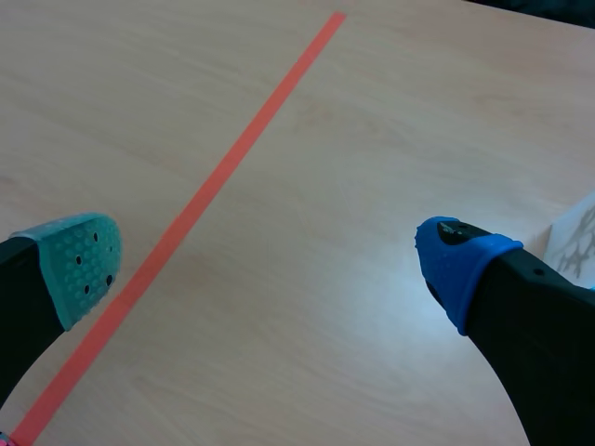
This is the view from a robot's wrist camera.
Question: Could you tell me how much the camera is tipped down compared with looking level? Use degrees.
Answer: Around 62 degrees

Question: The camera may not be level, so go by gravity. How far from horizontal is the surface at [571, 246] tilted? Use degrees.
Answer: Around 85 degrees

